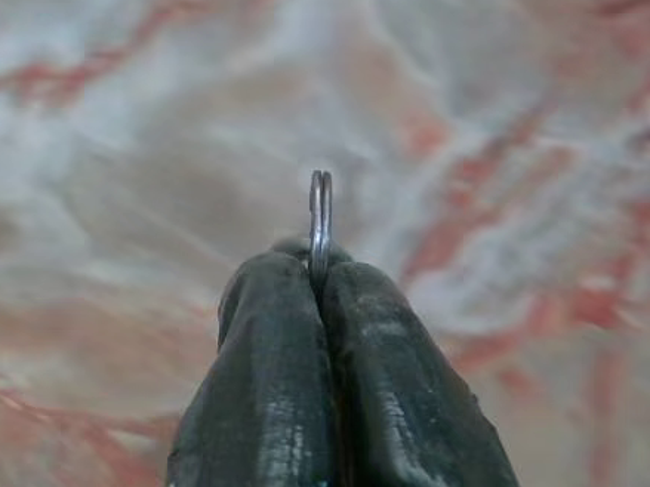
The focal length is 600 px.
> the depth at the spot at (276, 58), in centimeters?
I'd say 28.3 cm.
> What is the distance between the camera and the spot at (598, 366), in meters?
0.444 m.
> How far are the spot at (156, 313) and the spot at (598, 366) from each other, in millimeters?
I'd say 322 mm.
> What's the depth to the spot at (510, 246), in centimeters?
The spot at (510, 246) sits about 37.2 cm away.
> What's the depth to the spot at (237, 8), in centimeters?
The spot at (237, 8) sits about 26.7 cm away.
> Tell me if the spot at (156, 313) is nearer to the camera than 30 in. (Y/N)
Y
